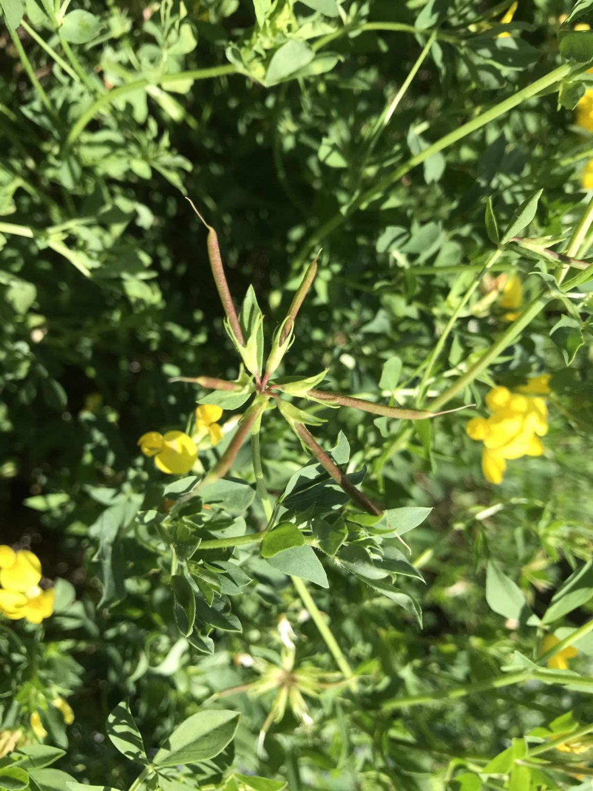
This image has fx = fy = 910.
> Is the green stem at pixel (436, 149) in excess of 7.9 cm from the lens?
yes
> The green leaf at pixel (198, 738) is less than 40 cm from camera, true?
yes
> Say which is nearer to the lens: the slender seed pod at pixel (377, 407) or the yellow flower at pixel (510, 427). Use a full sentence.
Comparing how far the slender seed pod at pixel (377, 407) and the yellow flower at pixel (510, 427) are from the camera, the nearer is the slender seed pod.
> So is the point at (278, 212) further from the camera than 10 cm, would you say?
yes
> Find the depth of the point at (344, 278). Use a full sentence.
From the viewpoint of this photo, the point at (344, 278) is 20.0 cm away.
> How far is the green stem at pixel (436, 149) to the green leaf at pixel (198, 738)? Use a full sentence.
The straight-line distance between the green stem at pixel (436, 149) and the green leaf at pixel (198, 738) is 11.2 cm.
